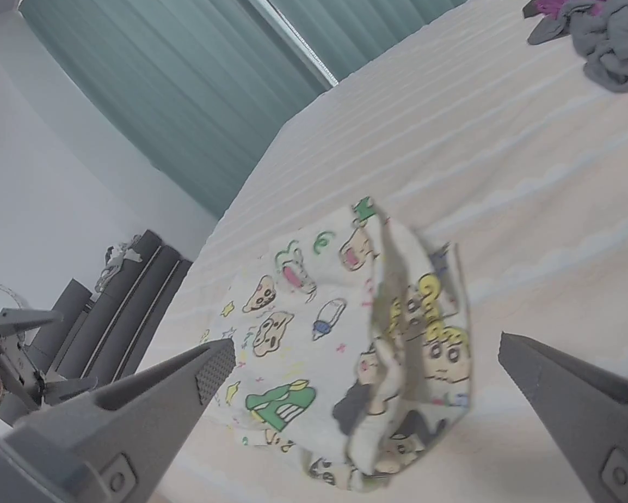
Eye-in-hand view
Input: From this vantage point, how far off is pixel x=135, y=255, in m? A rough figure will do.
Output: About 1.9 m.
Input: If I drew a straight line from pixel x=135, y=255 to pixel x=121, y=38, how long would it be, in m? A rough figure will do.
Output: About 1.5 m.
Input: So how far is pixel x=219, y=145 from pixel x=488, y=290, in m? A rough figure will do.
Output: About 2.1 m.
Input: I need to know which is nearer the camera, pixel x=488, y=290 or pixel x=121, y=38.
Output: Pixel x=488, y=290.
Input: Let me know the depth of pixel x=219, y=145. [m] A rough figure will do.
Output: About 2.0 m.
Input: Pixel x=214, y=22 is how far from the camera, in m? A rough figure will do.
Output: About 1.3 m.
